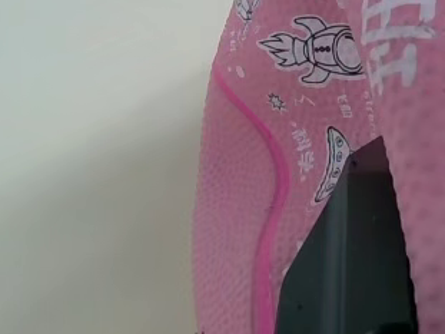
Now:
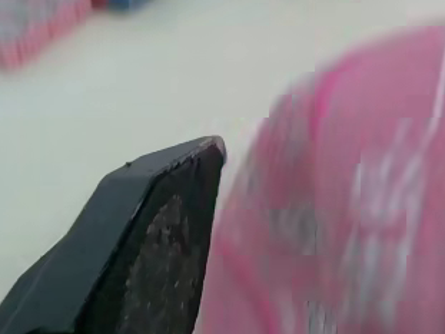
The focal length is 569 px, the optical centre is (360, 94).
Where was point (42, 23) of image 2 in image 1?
out of view
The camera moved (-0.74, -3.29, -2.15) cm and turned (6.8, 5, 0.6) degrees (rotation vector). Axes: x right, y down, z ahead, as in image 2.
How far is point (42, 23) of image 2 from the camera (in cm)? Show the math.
Same point in image 1: out of view, so can't triangulate
Estimated depth ≈ 39.7 cm
